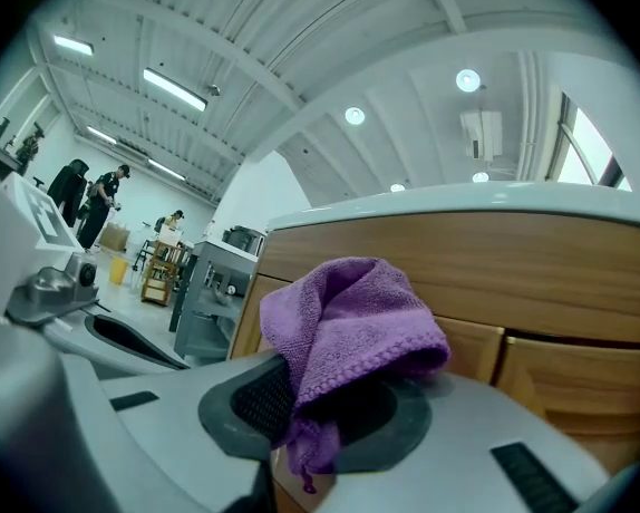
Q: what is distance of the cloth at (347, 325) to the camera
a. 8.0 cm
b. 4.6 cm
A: a
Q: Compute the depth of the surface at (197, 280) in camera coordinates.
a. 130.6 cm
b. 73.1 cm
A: b
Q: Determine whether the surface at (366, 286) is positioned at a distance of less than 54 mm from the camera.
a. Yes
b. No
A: b
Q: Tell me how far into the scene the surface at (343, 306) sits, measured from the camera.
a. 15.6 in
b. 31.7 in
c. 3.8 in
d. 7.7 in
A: c
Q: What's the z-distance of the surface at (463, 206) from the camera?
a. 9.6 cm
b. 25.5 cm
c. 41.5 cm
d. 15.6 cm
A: a
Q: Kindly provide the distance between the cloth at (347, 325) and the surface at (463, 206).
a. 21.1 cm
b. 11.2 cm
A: b
